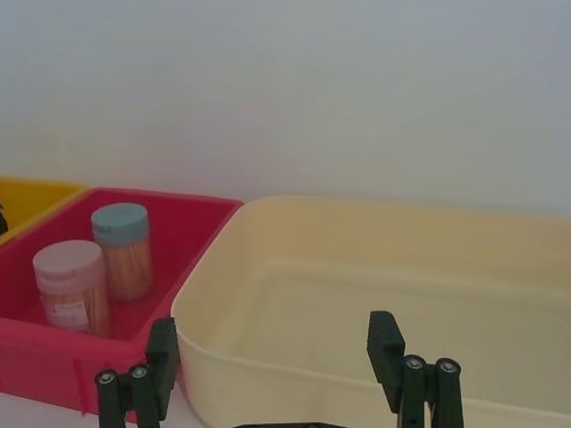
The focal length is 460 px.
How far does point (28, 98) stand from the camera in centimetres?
55.1

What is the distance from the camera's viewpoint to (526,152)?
477mm

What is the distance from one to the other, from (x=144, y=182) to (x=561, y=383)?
1.542ft

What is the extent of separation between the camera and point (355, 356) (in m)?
0.375

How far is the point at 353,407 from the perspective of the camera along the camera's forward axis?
0.243 m

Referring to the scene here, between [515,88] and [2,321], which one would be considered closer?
[2,321]

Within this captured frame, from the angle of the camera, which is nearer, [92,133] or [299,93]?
[299,93]

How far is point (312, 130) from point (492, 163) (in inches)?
7.38

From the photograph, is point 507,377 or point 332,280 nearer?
point 507,377

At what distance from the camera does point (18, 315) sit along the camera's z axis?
0.387 meters

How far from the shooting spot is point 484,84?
0.459 metres

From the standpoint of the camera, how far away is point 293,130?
50.9cm

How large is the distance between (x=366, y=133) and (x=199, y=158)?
193 mm

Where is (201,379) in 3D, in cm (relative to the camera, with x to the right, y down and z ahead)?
(-5.0, 9.9, 26.9)

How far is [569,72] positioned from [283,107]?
27.0cm

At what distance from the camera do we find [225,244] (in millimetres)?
402

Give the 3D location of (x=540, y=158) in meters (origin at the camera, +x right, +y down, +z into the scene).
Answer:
(0.253, -0.056, 0.477)

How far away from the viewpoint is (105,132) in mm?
550

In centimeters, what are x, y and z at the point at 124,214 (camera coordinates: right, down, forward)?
(-14.6, 0.0, 40.8)

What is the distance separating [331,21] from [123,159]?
0.292 m

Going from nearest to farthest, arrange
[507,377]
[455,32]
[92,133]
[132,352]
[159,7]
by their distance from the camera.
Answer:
1. [132,352]
2. [507,377]
3. [455,32]
4. [159,7]
5. [92,133]

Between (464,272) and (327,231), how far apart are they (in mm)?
145

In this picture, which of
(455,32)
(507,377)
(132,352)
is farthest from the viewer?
(455,32)
